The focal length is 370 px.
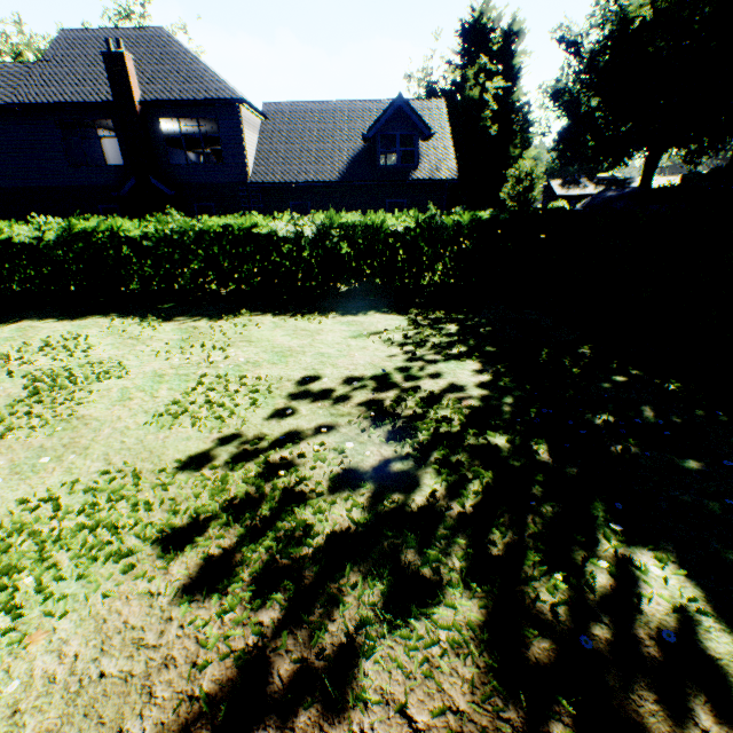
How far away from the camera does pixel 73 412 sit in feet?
18.7

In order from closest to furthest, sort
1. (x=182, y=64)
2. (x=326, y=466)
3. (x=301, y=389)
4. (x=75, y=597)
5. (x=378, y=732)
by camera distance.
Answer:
(x=378, y=732) < (x=75, y=597) < (x=326, y=466) < (x=301, y=389) < (x=182, y=64)

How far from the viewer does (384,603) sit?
9.17 ft

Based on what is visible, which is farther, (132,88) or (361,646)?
(132,88)

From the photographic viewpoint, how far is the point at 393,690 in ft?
7.68

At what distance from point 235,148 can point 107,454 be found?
1812 centimetres

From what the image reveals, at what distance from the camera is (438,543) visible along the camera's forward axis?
3.24 metres

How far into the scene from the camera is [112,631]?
273 cm

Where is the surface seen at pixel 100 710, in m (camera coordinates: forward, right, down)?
(2.30, -1.67, 2.16)

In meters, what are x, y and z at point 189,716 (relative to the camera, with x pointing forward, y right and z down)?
(2.27, -1.10, 2.17)

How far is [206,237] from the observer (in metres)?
10.6

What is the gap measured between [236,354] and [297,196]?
14.5m

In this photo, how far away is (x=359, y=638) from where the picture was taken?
2.61 meters

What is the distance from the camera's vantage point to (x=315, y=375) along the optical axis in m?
6.42

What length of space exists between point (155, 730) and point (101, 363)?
6.94m

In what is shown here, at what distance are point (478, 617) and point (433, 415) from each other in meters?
2.66

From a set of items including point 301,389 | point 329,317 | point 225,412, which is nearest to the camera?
point 225,412

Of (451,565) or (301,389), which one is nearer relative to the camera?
(451,565)

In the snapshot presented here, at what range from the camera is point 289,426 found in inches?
199

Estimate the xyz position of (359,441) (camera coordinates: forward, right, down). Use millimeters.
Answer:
(4613, -94, 944)

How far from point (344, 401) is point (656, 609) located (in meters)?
3.99

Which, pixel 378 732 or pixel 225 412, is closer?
pixel 378 732

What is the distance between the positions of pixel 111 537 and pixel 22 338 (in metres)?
7.68
